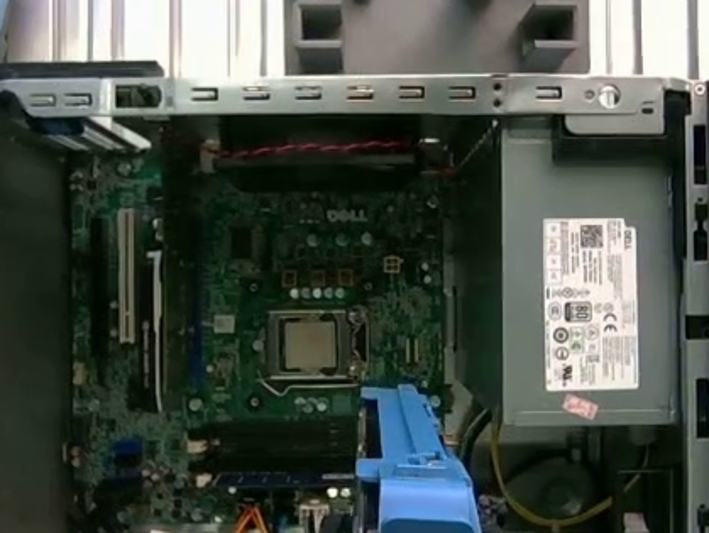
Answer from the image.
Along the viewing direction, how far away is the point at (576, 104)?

28.9 cm

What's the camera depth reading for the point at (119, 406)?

43.8 cm

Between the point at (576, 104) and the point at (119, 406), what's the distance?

33.3 cm

